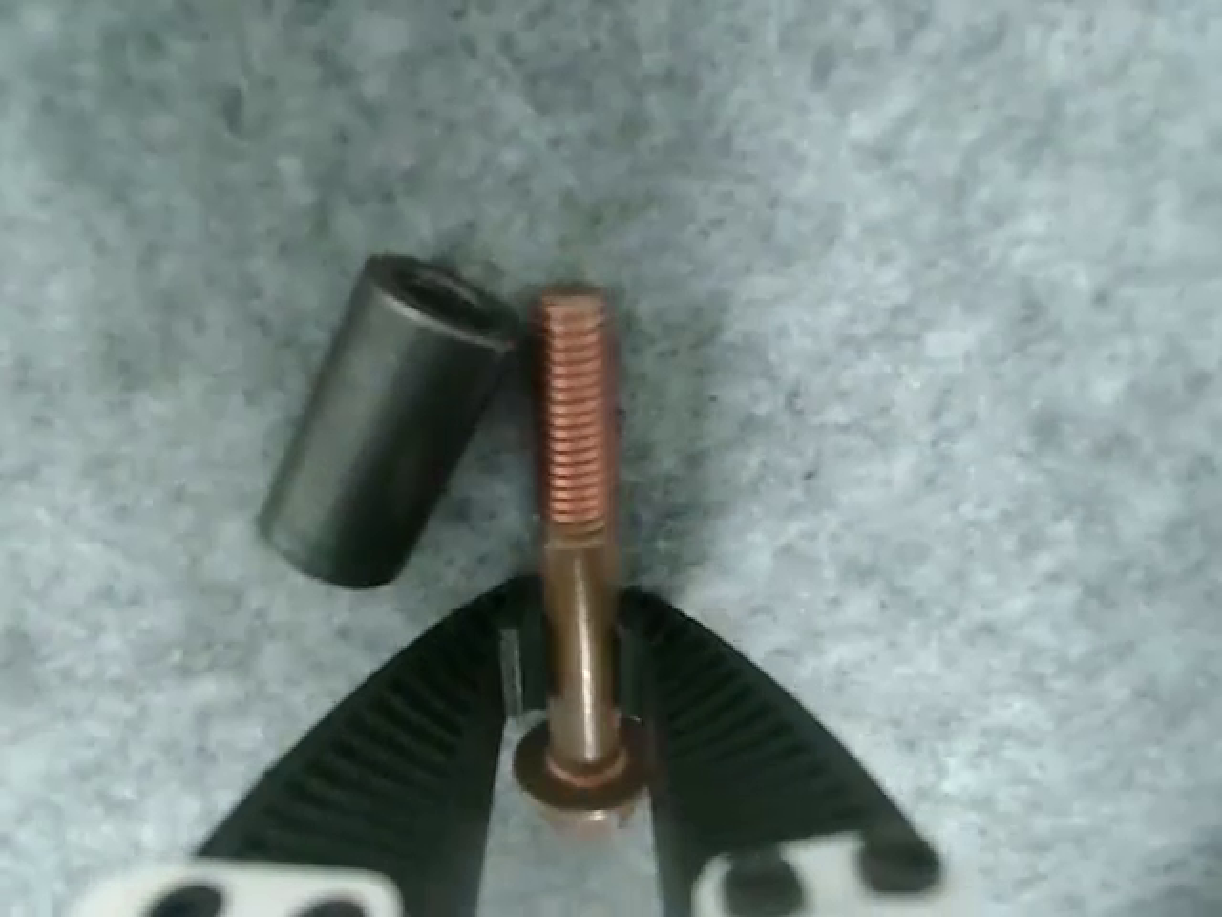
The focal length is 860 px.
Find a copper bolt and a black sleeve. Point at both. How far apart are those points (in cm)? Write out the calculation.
Copper bolt: pixel (573, 411), depth: about 11.3 cm
Black sleeve: pixel (382, 449), depth: about 11.1 cm
Offset in the image plane: about 2.5 cm
Depth offset = 11.3 - 11.1 = 0.2 cm
Total distance = sqrt(offset in the image plane^2 + depth offset^2) = sqrt(2.5^2 + 0.2^2) = 2.5 cm
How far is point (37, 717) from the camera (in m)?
0.141
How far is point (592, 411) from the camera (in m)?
0.114
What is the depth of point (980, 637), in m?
0.135
